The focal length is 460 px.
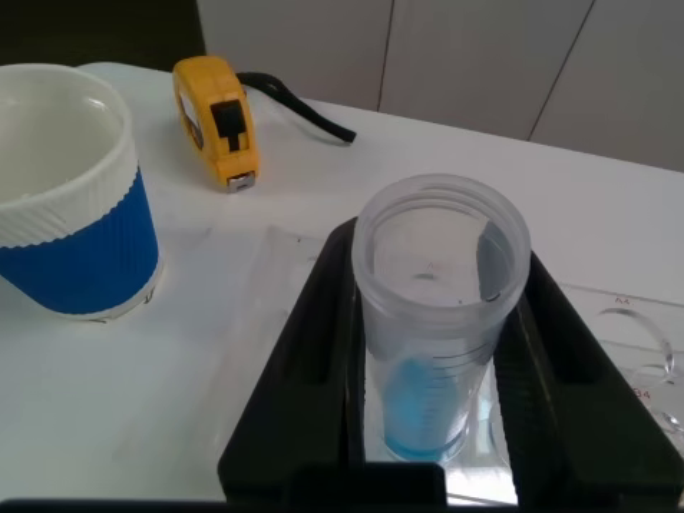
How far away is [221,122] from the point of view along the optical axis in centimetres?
24.9

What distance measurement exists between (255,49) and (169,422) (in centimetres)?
88.3

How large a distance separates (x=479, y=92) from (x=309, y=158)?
0.901 m

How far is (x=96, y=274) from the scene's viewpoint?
197mm

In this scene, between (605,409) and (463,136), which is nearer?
(605,409)

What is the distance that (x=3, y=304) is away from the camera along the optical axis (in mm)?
230

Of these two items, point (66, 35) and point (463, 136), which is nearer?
point (463, 136)

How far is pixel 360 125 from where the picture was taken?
1.043ft

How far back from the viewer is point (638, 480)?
0.196 ft

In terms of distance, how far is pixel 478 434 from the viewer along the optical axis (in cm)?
19.7

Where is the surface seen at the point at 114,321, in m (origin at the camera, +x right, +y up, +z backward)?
(-0.107, -0.031, -0.227)

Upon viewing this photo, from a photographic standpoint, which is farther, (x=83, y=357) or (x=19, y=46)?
(x=19, y=46)

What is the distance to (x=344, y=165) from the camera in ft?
0.967

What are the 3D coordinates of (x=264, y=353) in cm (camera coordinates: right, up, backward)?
(-3.6, -4.5, -22.1)

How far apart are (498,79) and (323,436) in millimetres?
1110

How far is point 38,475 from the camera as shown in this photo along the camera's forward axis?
7.42 inches

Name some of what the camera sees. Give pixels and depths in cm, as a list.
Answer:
- yellow tape measure [215,103]: 24.5 cm
- tube [433,328]: 8.9 cm

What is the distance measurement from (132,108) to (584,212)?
0.989 feet
